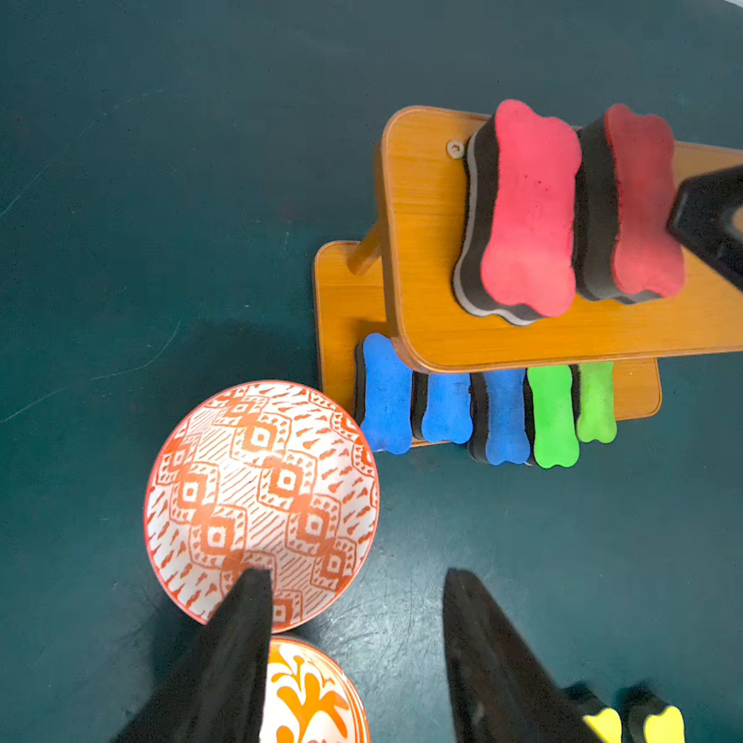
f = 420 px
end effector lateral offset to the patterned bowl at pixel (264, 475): 5.7 centimetres to the left
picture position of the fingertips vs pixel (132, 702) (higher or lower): higher
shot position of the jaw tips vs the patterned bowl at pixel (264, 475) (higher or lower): lower
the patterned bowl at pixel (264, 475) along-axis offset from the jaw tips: 13.3 centimetres
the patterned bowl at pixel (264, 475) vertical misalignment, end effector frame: 8.4 centimetres down
